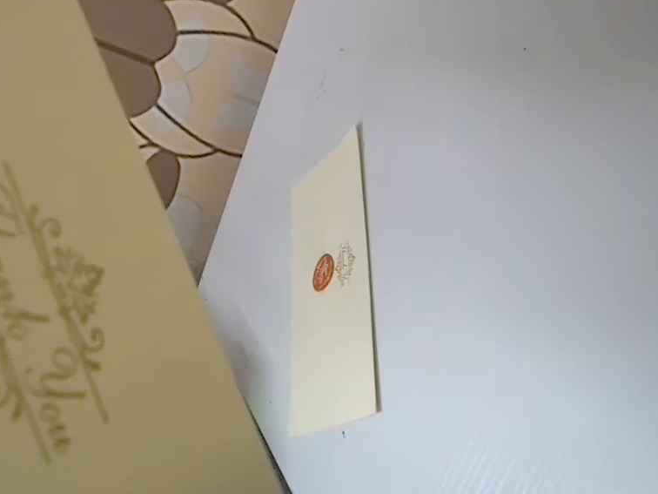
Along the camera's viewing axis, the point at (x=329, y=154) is 52.8 centimetres out.
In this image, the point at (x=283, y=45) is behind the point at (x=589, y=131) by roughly 38.0 centimetres.
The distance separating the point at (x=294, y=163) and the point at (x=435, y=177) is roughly 21.7 centimetres.
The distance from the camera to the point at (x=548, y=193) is 32.4 centimetres.
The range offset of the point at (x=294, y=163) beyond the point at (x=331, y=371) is 13.4 centimetres.
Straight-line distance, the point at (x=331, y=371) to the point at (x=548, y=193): 20.2 centimetres.
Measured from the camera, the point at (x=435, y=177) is 40.0 centimetres away.
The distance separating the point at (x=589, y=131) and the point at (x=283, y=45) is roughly 45.3 centimetres.
